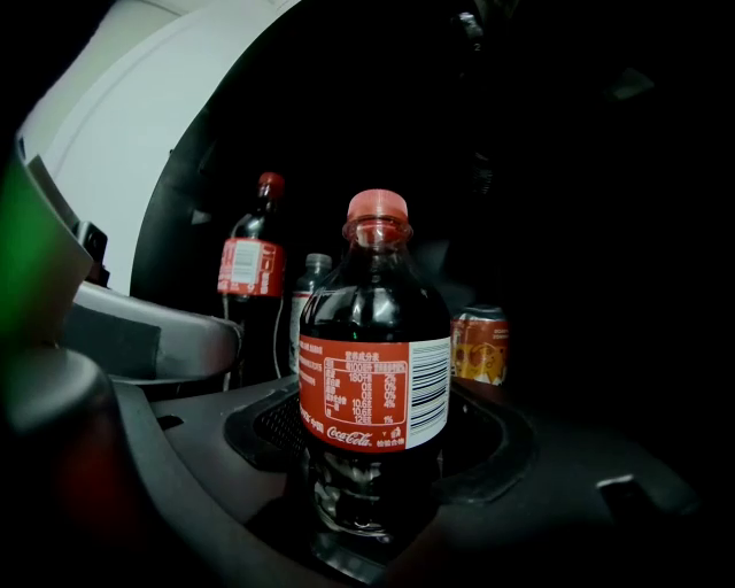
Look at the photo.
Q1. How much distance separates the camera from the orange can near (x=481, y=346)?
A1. 127 millimeters.

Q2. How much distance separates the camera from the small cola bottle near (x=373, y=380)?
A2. 49 millimeters.

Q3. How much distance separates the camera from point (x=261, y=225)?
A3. 138 millimeters.

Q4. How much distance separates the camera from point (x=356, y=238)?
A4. 79 millimeters.

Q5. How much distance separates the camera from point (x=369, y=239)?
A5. 76 millimeters.

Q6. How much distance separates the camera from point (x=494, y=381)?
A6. 119 millimeters.

